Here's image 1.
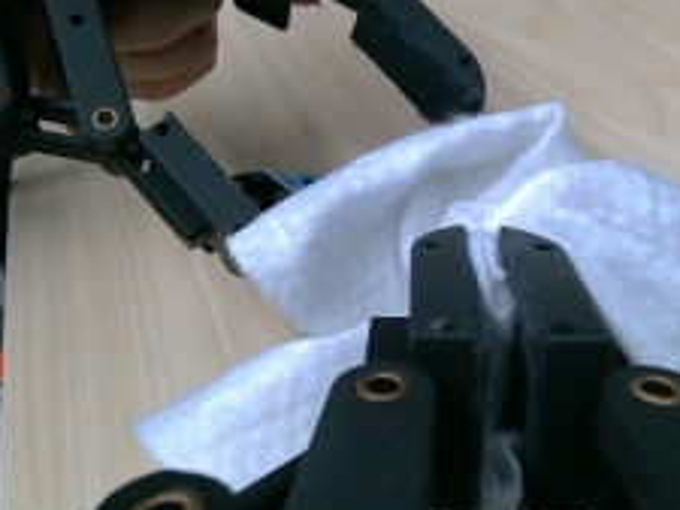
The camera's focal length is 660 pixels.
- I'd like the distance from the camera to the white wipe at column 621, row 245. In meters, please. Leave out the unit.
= 0.104
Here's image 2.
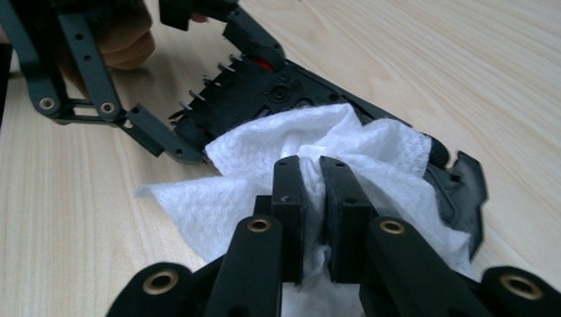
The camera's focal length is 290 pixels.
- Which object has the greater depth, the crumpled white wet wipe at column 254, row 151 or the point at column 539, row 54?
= point at column 539, row 54
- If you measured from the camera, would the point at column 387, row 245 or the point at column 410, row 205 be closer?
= point at column 387, row 245
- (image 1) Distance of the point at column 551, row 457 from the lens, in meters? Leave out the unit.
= 0.074
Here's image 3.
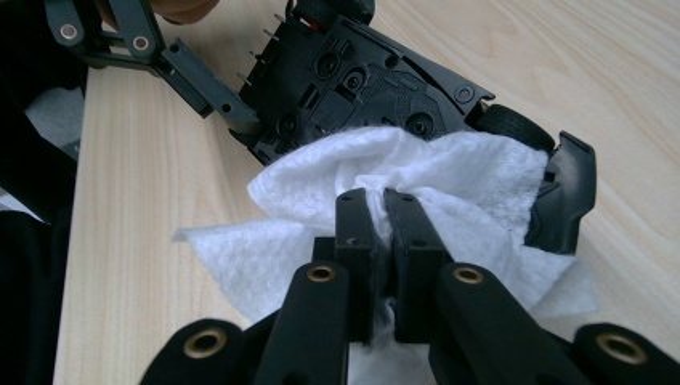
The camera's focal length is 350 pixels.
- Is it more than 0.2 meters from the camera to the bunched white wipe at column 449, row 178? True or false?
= false
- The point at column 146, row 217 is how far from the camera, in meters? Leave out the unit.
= 0.171
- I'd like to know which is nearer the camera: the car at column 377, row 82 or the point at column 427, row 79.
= point at column 427, row 79
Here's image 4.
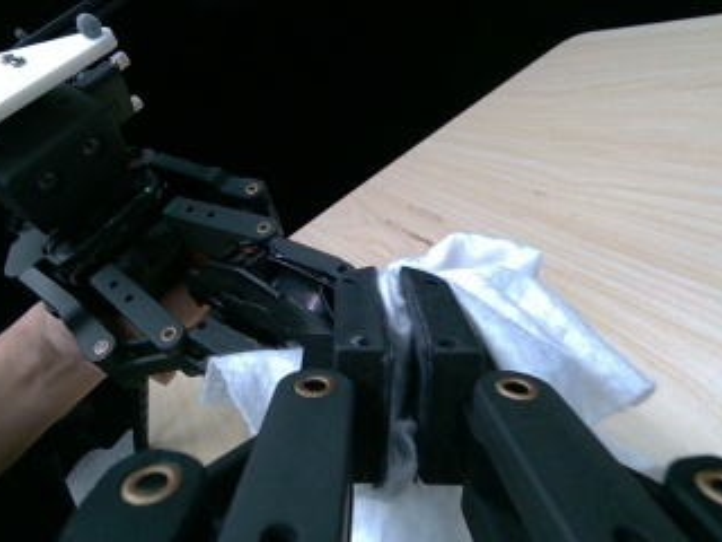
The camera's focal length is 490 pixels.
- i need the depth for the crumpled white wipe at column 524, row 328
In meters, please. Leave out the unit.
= 0.096
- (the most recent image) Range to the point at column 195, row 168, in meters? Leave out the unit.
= 0.189
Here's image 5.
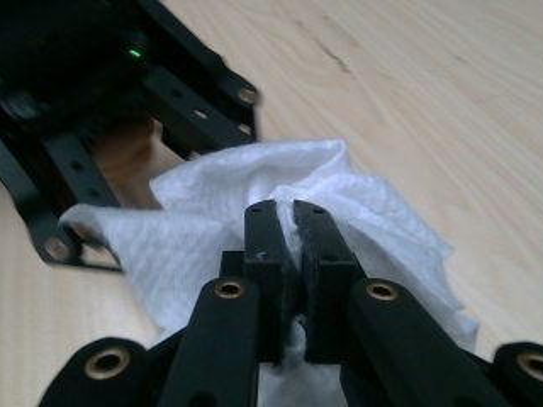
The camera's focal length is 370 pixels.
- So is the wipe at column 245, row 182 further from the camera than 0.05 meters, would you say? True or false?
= true
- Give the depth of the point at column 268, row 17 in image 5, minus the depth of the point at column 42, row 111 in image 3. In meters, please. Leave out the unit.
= -0.941
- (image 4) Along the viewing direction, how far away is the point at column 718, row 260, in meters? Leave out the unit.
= 0.243
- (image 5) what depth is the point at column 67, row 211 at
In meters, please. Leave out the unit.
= 0.107
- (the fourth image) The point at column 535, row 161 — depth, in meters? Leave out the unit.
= 0.404
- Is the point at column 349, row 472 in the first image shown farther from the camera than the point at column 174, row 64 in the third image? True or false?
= false
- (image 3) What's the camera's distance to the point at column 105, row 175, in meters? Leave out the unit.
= 0.193
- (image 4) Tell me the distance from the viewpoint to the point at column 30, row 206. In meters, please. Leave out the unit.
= 0.150
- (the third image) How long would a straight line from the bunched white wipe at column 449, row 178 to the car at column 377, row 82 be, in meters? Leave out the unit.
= 0.052
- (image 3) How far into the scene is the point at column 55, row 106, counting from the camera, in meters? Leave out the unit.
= 1.277
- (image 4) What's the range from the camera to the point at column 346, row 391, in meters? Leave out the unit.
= 0.066
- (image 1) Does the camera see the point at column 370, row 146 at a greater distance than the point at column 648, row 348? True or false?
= true
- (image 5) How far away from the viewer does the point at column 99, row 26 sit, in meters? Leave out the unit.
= 0.112
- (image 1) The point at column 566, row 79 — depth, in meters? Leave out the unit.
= 0.231
